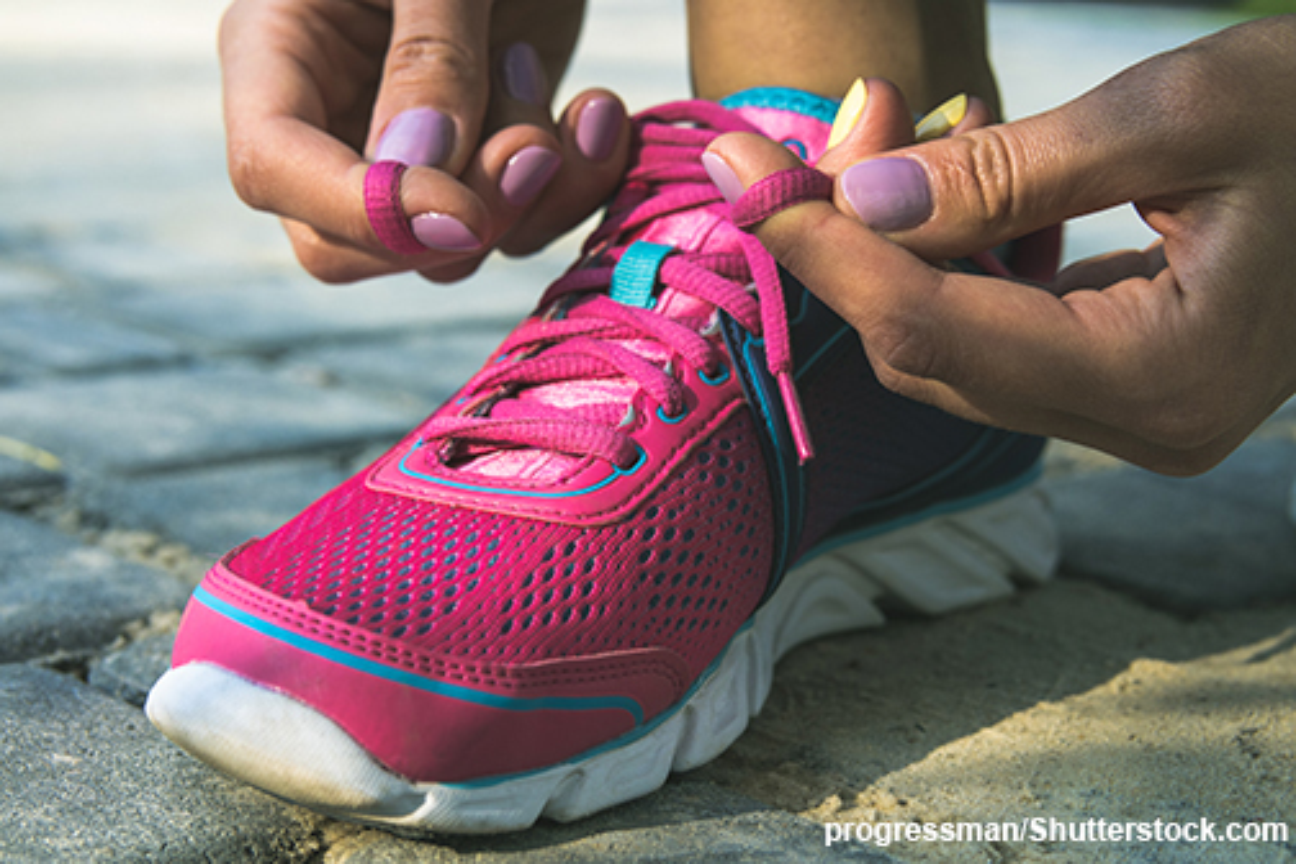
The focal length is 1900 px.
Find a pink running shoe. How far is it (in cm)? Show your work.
Location: (603, 531)
Endpoints: (209, 762), (865, 369)
Span in pixels = √((865 - 209)² + (762 - 369)²) = 765 px
Real span ≈ 16.0 cm
Depth = focal length × real span / span in pixels = 1900 × 16.0 / 765 = 39.7 cm
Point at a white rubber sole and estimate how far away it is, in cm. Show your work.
Location: (664, 744)
Endpoints: (217, 767), (1050, 559)
Span in pixels = √((1050 - 217)² + (767 - 559)²) = 859 px
Real span ≈ 17.5 cm
Depth = focal length × real span / span in pixels = 1900 × 17.5 / 859 = 38.7 cm
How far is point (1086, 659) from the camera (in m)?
0.46
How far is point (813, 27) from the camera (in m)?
0.46
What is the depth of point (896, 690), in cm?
44.3
